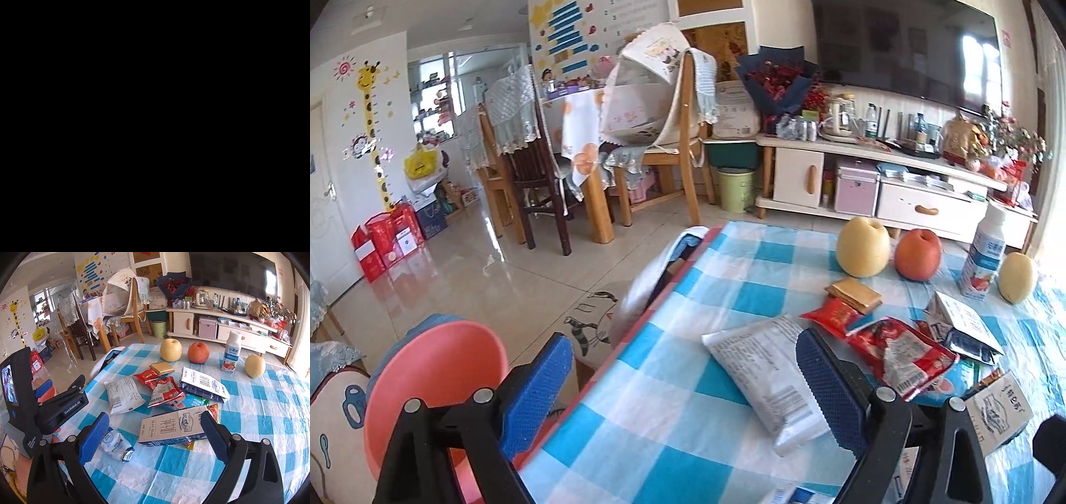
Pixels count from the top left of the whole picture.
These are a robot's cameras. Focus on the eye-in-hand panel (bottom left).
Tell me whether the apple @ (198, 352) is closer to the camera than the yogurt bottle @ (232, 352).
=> No
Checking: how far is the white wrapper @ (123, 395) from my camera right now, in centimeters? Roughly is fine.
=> The camera sees the white wrapper @ (123, 395) at a depth of 30 cm.
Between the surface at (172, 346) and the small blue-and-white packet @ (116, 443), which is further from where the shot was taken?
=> Checking the small blue-and-white packet @ (116, 443) against the surface at (172, 346), the farther from the camera turns out to be the surface at (172, 346).
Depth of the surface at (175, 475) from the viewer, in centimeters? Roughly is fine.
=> Along the camera's viewing axis, the surface at (175, 475) is 17 cm out.
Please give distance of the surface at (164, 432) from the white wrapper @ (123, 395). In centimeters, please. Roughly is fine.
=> distance from the surface at (164, 432) to the white wrapper @ (123, 395) is roughly 15 cm
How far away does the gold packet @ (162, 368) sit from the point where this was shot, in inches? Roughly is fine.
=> The gold packet @ (162, 368) lies at roughly 15 in from the camera.
